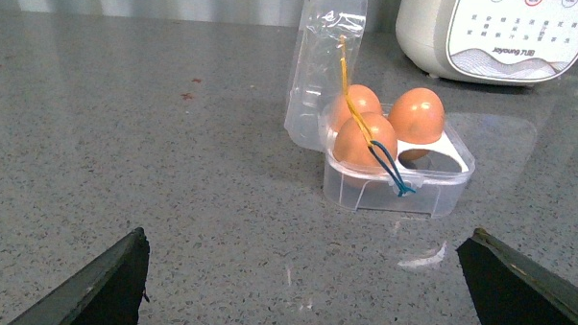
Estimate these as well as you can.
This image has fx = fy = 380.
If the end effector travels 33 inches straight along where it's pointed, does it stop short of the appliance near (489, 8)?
no
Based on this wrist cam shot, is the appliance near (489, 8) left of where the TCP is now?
no
